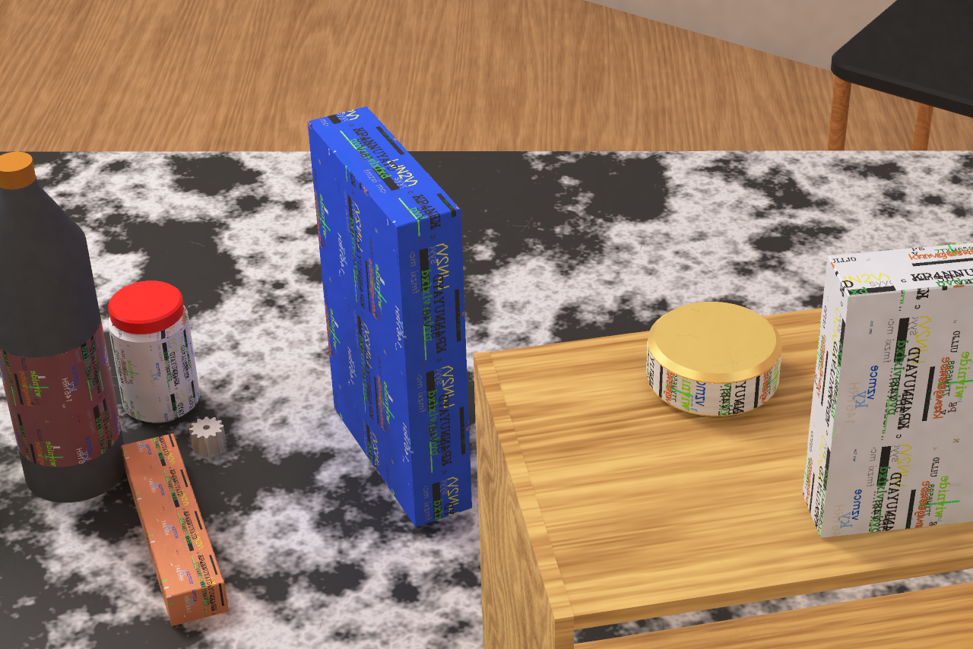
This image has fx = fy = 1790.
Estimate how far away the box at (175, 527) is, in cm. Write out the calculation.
Physical span: about 4.7 cm
Edge pixels: (145, 537), (202, 520)
Span in the image = sqrt((202 - 145)^2 + (537 - 520)^2) = 59 px
Distance = focal length * physical span / span in the image = 1790 * 4.7 / 59 = 142.6 cm
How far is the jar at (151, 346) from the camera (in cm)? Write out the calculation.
Physical span: about 12.7 cm
Edge pixels: (142, 281), (163, 421)
Span in the image = sqrt((163 - 142)^2 + (421 - 281)^2) = 142 px
Distance = focal length * physical span / span in the image = 1790 * 12.7 / 142 = 160.1 cm
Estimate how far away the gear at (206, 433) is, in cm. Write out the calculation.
Physical span: about 3.4 cm
Edge pixels: (204, 417), (210, 456)
Span in the image = sqrt((210 - 204)^2 + (456 - 417)^2) = 39 px
Distance = focal length * physical span / span in the image = 1790 * 3.4 / 39 = 156.1 cm
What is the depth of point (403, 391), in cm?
141.6
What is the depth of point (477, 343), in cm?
169.7
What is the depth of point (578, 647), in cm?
136.3
